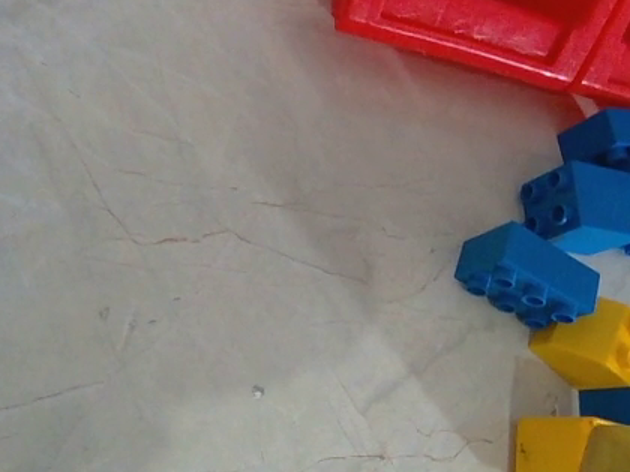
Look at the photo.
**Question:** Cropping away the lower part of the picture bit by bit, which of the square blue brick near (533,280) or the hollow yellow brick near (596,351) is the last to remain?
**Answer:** The square blue brick.

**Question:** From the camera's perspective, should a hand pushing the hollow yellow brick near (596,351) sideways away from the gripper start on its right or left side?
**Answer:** Left.

